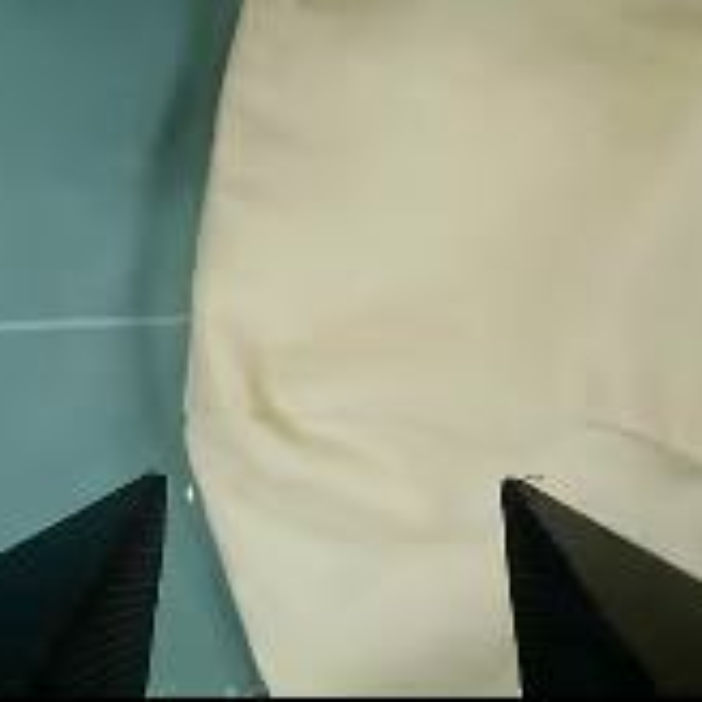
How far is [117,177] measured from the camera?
20.0 centimetres

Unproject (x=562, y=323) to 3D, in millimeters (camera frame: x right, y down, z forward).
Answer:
(57, -8, 278)

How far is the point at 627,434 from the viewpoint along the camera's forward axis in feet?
1.028

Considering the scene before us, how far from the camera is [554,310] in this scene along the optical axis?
0.902 ft

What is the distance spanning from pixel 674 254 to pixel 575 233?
0.132ft

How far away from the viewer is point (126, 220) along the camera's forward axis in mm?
204

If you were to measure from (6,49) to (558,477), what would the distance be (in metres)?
0.196

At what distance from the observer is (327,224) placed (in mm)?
227

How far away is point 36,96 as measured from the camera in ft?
0.613

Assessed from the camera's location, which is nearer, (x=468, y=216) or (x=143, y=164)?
(x=143, y=164)

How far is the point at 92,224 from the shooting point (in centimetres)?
20.1

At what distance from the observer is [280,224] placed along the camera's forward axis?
0.221 m

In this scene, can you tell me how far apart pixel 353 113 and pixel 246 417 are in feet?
0.237

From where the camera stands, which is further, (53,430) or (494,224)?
(494,224)

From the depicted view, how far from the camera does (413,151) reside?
0.232 metres

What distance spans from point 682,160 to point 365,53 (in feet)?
0.349

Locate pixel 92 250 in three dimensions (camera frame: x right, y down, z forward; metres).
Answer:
(-0.051, -0.020, 0.203)

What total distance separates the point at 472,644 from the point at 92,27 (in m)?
0.214

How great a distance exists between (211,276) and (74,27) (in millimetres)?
57

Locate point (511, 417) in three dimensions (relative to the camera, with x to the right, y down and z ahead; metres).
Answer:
(0.044, 0.018, 0.282)
